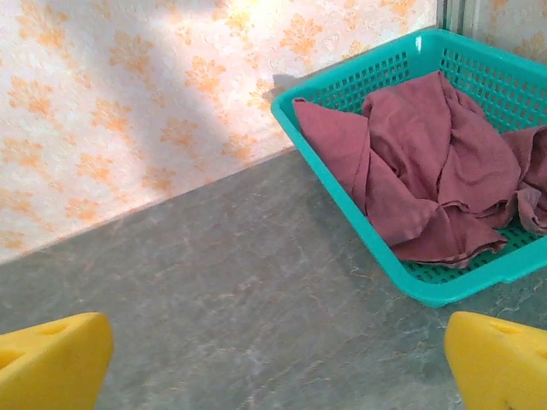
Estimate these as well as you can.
Input: Depth of the point at (x=114, y=116) from the viewer (cm)?
Output: I'd say 47 cm.
Input: From the point at (x=189, y=394), how far is the point at (x=302, y=87) (cm)?
Output: Roughly 40 cm in a straight line.
Input: What's the spatial distance between the point at (x=385, y=51) and the point at (x=125, y=272) (cm)?
Output: It's about 48 cm.
Input: What is the Euclidean distance between the point at (x=526, y=137) and the point at (x=114, y=116) (cm)?
Output: I'd say 51 cm.
Input: Between the point at (x=429, y=354) and the point at (x=526, y=137), which is further from where the shot was taken?
Output: The point at (x=526, y=137), by depth.
Input: Report the depth value at the point at (x=385, y=51). [cm]
Output: That's 46 cm.
Input: From where the camera stands, is the point at (x=125, y=272) or the point at (x=189, y=394) closer?
Output: The point at (x=189, y=394) is closest.
